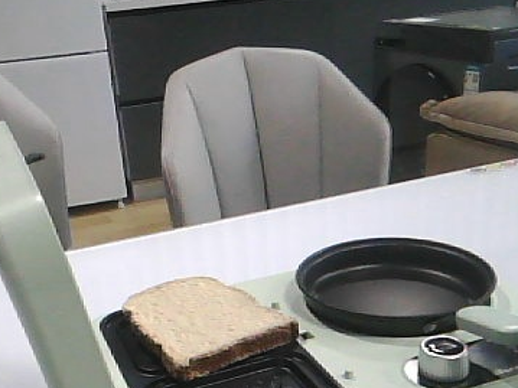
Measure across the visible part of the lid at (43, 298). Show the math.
Real size ≈ 3.0 cm
Endpoints: (17, 309), (76, 285)
Apparent size = sqrt((76 - 17)^2 + (309 - 285)^2) = 64 px
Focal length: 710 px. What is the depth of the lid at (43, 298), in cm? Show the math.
Distance from the camera = focal length * real size / apparent size = 710 * 3.0 / 64 = 33.3 cm
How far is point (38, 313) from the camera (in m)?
0.334
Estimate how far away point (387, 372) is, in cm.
50.3
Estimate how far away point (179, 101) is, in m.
1.394
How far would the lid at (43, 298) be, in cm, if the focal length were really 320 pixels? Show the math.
Distance from the camera = focal length * real size / apparent size = 320 * 3.0 / 64 = 15.0 cm
